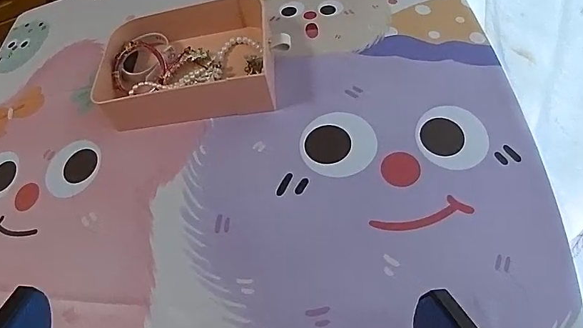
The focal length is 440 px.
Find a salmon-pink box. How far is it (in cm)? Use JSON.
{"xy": [207, 24], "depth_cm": 47.5}
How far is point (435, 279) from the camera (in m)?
0.288
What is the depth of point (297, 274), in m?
0.318
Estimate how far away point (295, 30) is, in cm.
46.0
